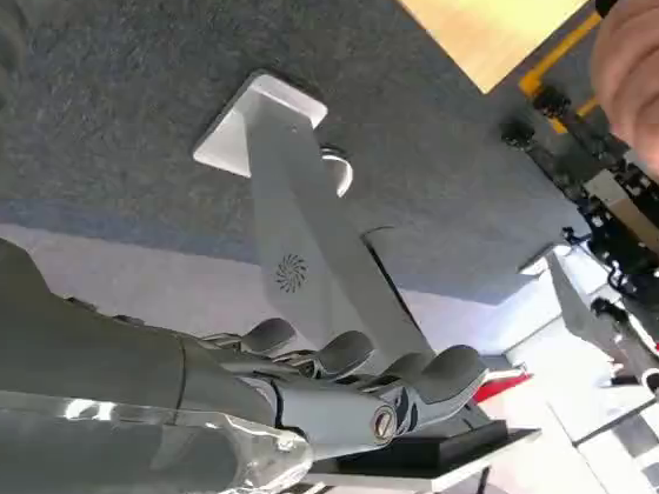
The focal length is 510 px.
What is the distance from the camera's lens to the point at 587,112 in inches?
83.97

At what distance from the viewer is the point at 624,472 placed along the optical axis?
15.699 ft

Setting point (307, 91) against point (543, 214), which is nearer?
point (307, 91)

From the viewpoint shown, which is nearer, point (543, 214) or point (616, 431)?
point (543, 214)

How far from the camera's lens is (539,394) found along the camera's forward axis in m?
5.312

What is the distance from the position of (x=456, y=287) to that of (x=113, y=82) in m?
2.496

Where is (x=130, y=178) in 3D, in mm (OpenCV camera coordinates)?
(-546, -189, 1397)

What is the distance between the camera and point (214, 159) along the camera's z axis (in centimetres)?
143.9

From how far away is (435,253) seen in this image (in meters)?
2.658

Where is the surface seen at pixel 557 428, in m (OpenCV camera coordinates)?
(2.311, 1.846, 5.128)

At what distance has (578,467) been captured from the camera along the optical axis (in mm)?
4901

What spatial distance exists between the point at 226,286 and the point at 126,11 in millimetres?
1191

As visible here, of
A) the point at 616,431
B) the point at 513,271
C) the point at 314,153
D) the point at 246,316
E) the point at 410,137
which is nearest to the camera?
the point at 314,153

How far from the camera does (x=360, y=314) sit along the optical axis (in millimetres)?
1026

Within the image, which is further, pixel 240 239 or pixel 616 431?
pixel 616 431

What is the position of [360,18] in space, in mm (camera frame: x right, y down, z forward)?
(80, -590, 1298)

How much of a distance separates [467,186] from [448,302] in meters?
1.332

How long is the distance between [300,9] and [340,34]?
5.68 inches

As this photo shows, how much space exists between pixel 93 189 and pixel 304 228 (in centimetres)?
63.5

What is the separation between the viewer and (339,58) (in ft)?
4.505

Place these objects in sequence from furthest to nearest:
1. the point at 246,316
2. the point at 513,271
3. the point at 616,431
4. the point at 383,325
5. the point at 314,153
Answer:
the point at 616,431 → the point at 513,271 → the point at 246,316 → the point at 314,153 → the point at 383,325

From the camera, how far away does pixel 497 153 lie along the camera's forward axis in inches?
83.01

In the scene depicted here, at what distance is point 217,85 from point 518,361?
5.057 m
